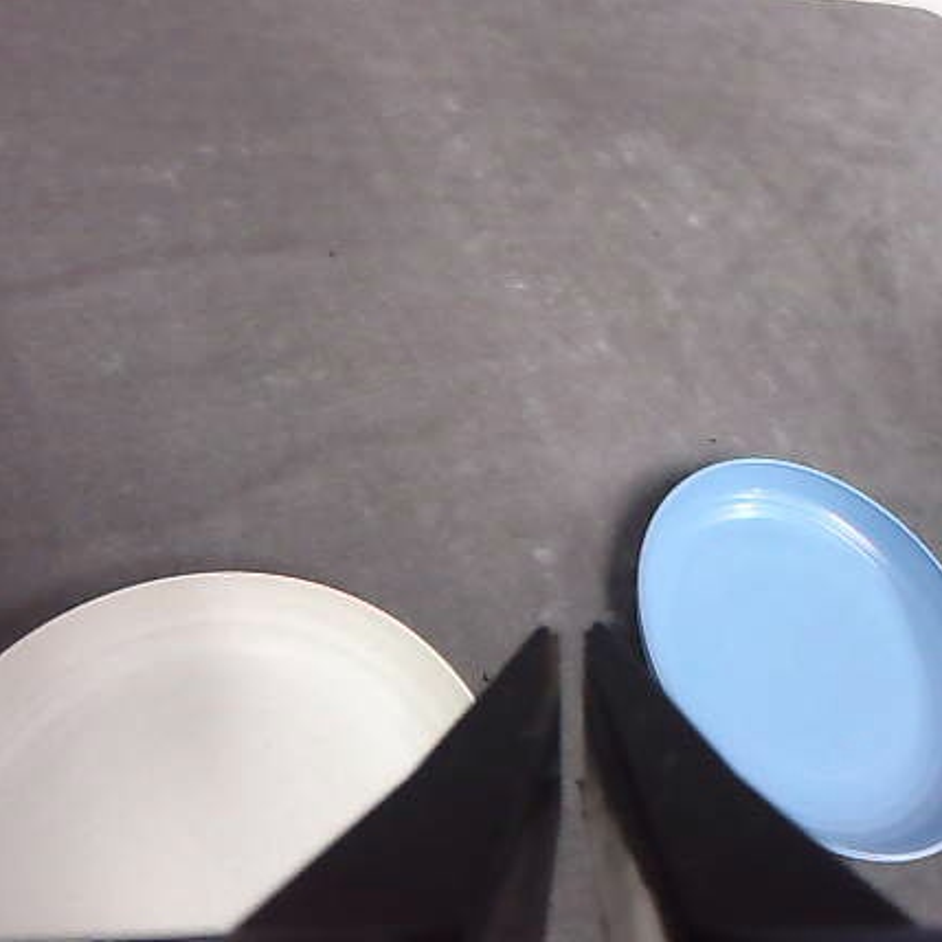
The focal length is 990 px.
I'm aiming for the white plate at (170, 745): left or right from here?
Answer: To line up with the white plate at (170, 745), the gripper must shift left.
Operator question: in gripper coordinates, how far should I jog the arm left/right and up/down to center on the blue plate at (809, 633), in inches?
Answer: In the tool frame, pointing the fingers straight at the blue plate at (809, 633) calls for a shift of 4.5 in right and 7.9 in down.
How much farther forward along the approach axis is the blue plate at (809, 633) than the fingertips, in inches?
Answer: Only counting the approach direction, the blue plate at (809, 633) is forward of the fingertip plane by 12.5 in.
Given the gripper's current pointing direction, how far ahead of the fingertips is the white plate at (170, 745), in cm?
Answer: In the gripper's forward direction, the gap from the tips to the white plate at (170, 745) measures 18.7 cm.
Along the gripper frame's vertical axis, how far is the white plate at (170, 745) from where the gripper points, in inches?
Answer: In the gripper frame, the vertical correction needed to align with the white plate at (170, 745) is 6.4 in down.
